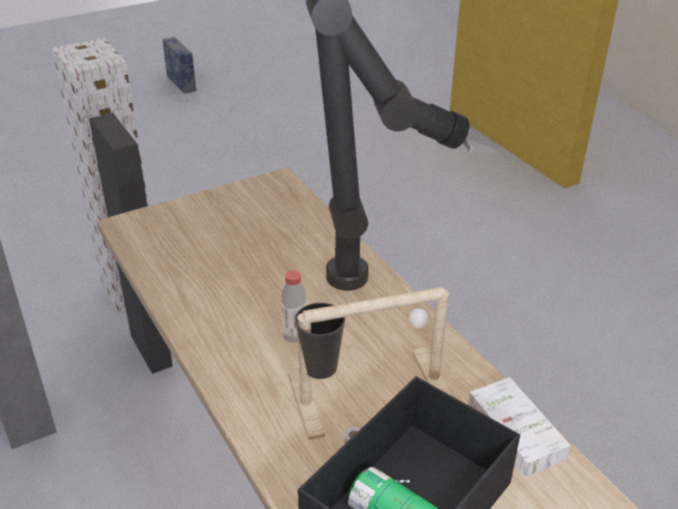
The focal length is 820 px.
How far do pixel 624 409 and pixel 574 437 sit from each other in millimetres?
214

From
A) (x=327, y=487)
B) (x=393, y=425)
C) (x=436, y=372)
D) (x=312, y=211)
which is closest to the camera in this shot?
(x=327, y=487)

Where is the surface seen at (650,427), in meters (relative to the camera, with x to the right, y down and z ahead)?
(0.949, 0.525, 2.507)

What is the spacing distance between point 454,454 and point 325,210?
0.781 m

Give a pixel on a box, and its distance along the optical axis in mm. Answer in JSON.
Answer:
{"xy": [525, 421], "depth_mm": 1416}

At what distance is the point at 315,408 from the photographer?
4.822 feet

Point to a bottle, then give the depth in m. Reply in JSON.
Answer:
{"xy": [291, 304], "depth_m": 1.564}

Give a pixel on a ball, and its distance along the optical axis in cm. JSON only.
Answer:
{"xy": [418, 318], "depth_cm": 163.5}

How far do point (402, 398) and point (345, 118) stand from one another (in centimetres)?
52.5

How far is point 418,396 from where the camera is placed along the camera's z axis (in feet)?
4.597

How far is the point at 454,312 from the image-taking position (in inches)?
115.26

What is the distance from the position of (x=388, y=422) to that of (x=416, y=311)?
33.4 centimetres

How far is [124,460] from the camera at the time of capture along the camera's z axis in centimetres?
239.1

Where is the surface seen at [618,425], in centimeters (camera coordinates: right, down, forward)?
(85.2, 52.1, 251.1)

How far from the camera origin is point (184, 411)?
2543 mm

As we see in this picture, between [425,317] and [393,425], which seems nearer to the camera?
[393,425]

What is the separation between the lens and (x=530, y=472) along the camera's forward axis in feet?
4.475

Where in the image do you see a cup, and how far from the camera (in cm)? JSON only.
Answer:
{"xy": [320, 346], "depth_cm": 136.1}

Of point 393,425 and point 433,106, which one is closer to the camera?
point 393,425

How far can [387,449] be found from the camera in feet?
4.602

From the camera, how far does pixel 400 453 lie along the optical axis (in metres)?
1.401
